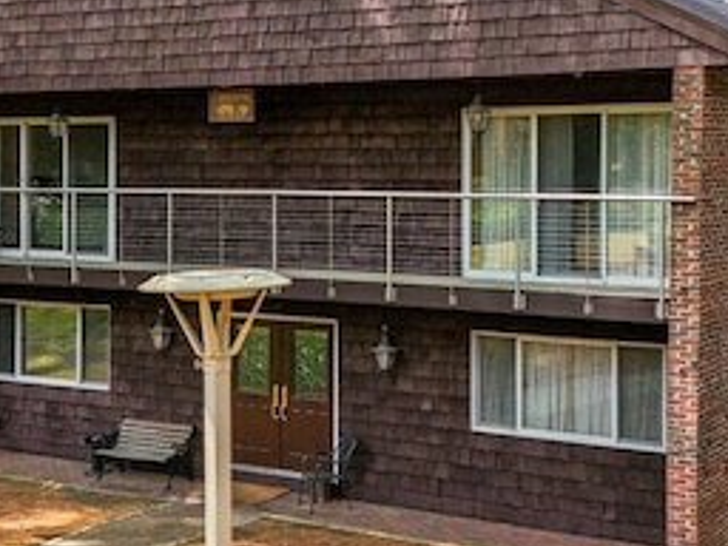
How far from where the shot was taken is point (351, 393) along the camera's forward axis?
1315cm

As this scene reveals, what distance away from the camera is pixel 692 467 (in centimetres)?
1046

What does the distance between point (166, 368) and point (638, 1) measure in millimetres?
7172

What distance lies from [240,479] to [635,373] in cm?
480

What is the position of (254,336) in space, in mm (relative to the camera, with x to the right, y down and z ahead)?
(-1262, 726, 13823)

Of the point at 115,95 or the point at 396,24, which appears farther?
the point at 115,95

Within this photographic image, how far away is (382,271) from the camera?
1260 cm

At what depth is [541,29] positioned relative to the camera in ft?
35.1

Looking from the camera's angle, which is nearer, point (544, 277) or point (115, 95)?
point (544, 277)

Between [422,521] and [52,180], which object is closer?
[422,521]

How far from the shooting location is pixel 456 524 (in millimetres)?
12242

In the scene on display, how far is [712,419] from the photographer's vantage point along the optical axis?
35.0 ft

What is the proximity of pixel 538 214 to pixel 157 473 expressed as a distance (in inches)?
218

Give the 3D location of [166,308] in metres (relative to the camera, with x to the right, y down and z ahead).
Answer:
(-2.30, 0.40, 13.96)

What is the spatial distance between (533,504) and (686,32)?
500cm

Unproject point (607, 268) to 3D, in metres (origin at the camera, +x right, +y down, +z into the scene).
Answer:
(2.33, -0.05, 11.37)

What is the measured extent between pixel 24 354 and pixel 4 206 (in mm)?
1920

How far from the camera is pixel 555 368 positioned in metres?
12.1

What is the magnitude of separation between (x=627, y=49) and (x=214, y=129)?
5388mm

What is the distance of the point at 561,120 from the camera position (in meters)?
11.8

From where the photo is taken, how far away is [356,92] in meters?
12.9
